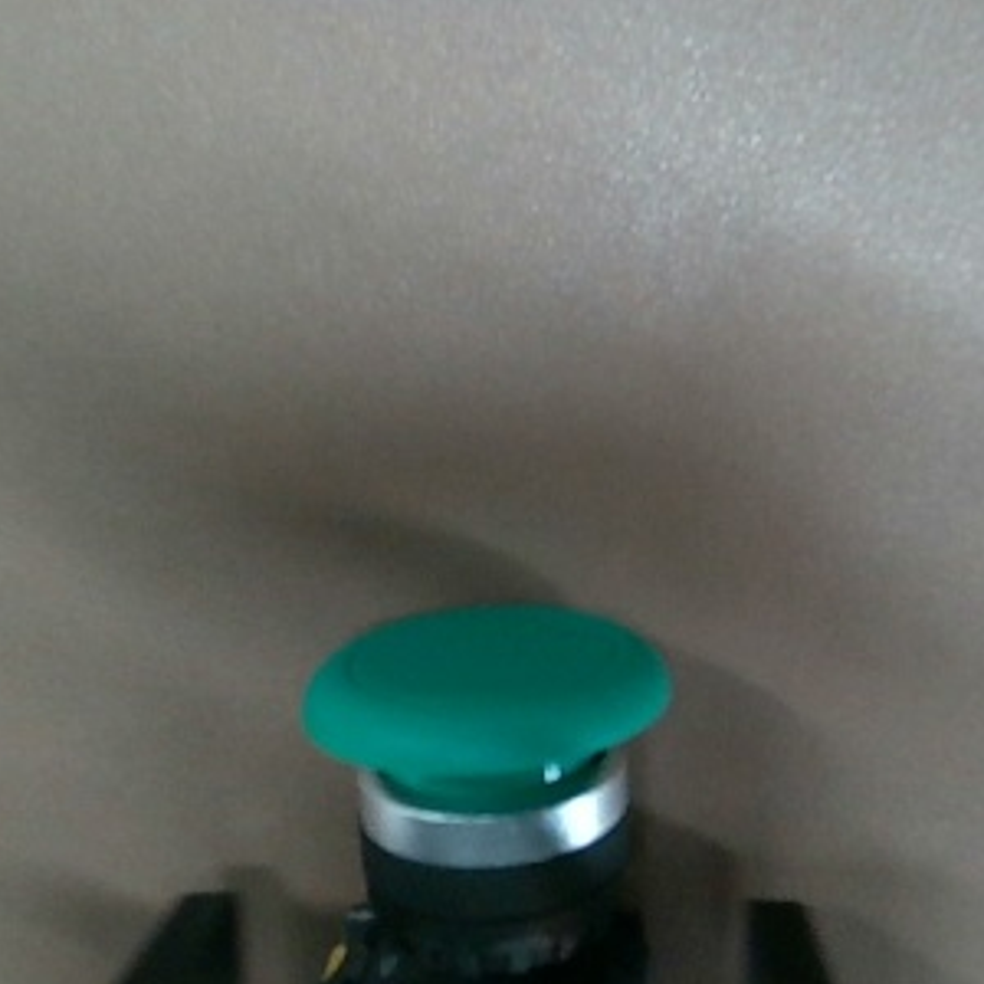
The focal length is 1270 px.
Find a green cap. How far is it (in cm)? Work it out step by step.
Pixel: (487, 706)
Endpoints: (303, 708), (664, 708)
Span in pixels = 664 - 303 = 361 px
Actual span ≈ 3.6 cm
Depth = focal length · actual span / span in pixels = 1270 · 3.6 / 361 = 12.7 cm
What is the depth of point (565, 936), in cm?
12.9
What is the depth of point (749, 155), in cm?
14.3
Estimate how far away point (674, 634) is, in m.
0.15
